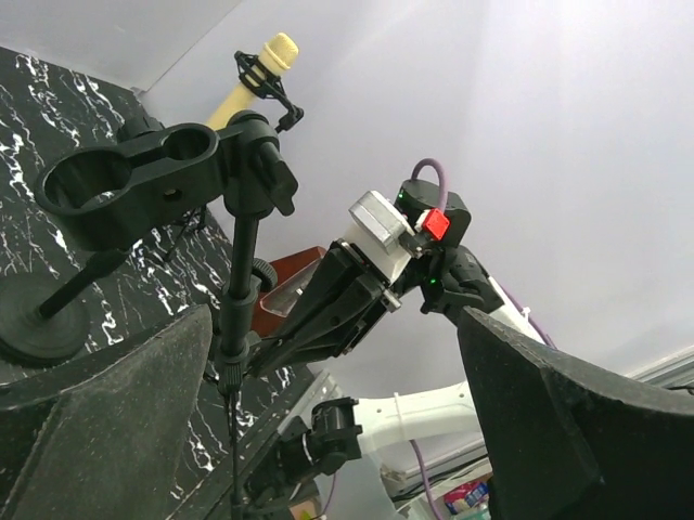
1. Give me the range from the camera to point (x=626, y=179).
0.724 m
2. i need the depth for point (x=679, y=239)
0.718 m
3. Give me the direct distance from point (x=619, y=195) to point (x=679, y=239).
0.123 m
